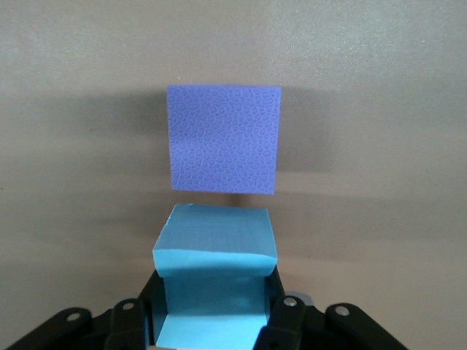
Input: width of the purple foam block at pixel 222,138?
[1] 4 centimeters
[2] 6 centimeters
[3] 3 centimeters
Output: 2
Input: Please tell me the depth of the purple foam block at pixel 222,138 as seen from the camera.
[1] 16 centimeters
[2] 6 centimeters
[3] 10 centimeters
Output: 1
